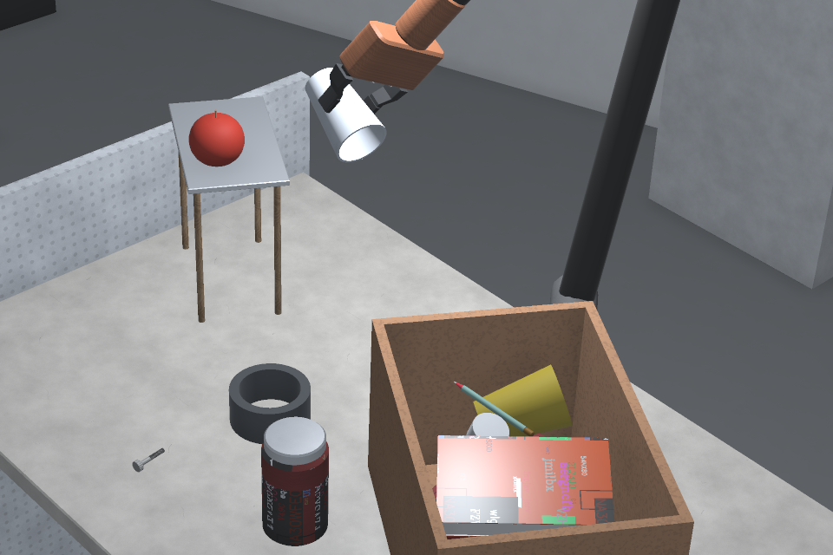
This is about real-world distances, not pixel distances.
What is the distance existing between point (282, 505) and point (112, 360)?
0.421 meters

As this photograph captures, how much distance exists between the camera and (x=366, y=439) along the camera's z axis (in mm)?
2228

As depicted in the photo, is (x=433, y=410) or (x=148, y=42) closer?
(x=433, y=410)

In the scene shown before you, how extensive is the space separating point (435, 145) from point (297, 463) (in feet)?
8.101

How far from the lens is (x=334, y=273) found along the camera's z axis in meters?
2.517

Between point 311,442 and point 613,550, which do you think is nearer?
point 613,550

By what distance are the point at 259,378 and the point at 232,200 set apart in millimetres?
466

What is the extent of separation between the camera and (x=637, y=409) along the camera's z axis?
1.944 m

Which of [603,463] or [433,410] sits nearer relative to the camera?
[603,463]

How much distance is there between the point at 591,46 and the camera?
4481 millimetres

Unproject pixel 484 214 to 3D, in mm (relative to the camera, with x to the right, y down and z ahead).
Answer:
(156, -144, 4153)

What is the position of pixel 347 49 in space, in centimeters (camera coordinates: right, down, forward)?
(-7.9, -26.1, 207.9)

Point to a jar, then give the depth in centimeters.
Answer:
[295,481], 200.5 centimeters

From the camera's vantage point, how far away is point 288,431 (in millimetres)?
2021

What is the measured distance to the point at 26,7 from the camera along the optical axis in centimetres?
482.1

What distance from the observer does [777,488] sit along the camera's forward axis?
7.154ft

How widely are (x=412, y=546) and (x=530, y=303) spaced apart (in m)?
1.998

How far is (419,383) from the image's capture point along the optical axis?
2113 mm

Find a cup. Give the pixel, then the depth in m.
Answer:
(346,120), 2.117 m
